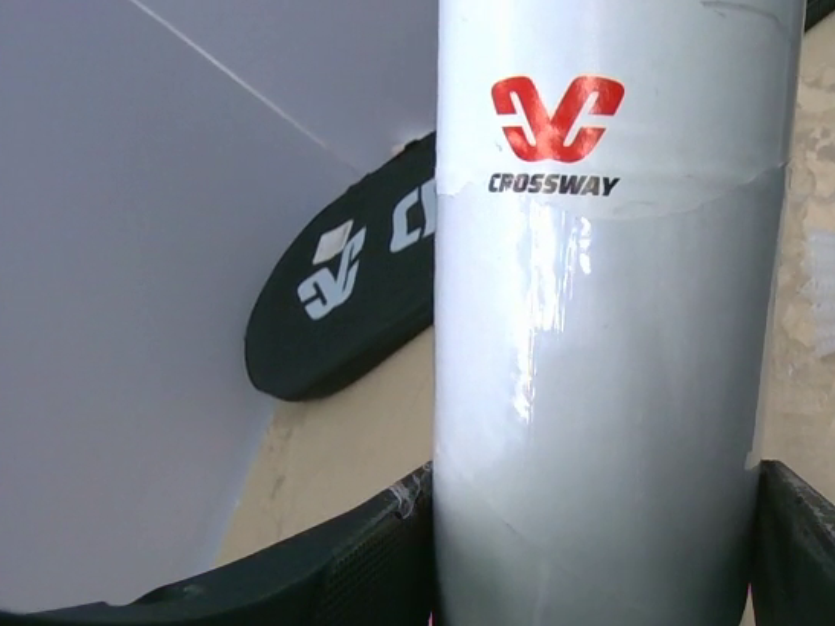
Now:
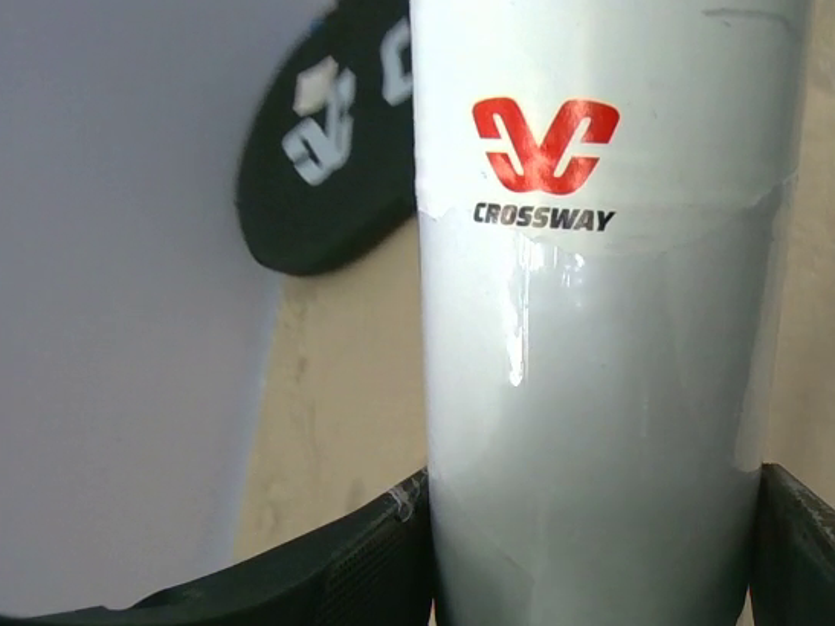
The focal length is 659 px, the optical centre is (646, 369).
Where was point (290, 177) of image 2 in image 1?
[297, 314]
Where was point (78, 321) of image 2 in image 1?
[76, 428]
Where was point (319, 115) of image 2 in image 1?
[333, 264]
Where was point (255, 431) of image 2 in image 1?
[220, 549]
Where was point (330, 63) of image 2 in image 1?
[349, 224]
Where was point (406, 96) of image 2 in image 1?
[408, 247]
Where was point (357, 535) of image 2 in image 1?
on the gripper
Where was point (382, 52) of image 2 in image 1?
[394, 216]
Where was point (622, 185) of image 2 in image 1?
moved
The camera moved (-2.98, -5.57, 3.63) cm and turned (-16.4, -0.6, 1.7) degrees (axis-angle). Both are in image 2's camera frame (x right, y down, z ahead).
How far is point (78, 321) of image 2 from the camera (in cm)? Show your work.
Same point in image 1: (76, 428)
Lens distortion: too large to triangulate
Depth ~ 51.6 cm
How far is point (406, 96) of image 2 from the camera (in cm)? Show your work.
Same point in image 1: (408, 247)
Lens distortion: small
Corrected for the turn = (408, 247) rotated by (16.4, 0.6, -1.7) degrees = (386, 44)
Disparity in y = 44 - 96 = -52 px
Pixels from centre = 44 - 369 = -325 px
Depth = (focal length * move down - pixels from centre * move ahead) / disparity = (659 * (-5.57) - (-325) * 3.63) / (-52) = (-3670.63 - (-1179.75)) / (-52) = -2490.88 / (-52) = 47.9 cm
